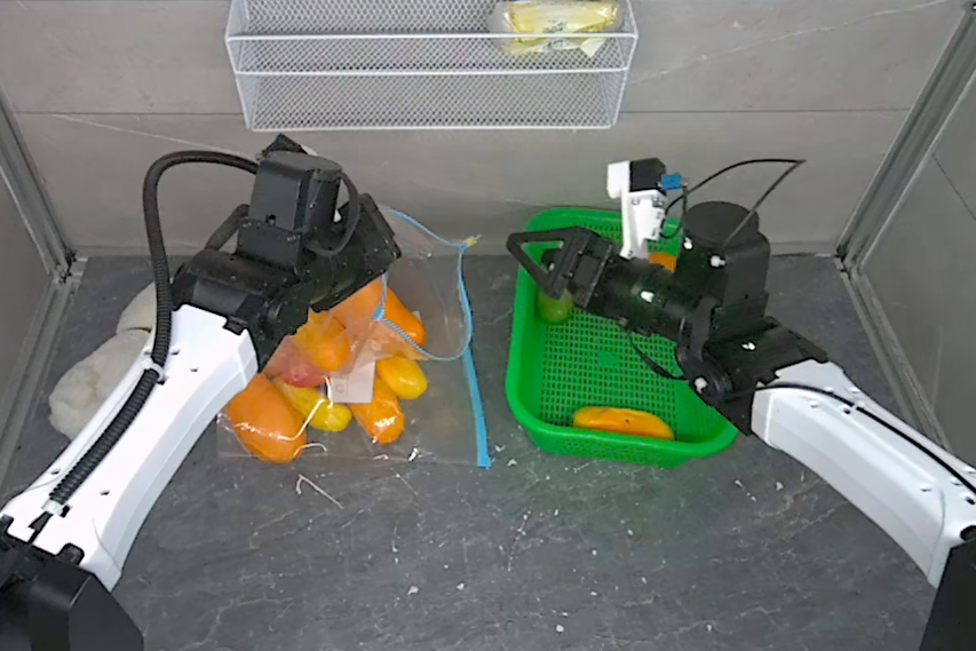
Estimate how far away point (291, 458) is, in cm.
97.2
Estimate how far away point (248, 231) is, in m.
0.611
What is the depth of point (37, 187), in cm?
116.1
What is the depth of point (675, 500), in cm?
98.2
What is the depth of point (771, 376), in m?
0.610
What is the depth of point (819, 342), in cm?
113.4
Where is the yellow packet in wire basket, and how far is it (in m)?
(520, 15), 0.871 m
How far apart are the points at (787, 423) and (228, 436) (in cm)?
62.0
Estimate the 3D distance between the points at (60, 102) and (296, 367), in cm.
47.0
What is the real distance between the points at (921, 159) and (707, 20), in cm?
38.2
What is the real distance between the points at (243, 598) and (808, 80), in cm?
92.8
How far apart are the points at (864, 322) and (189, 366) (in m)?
1.029
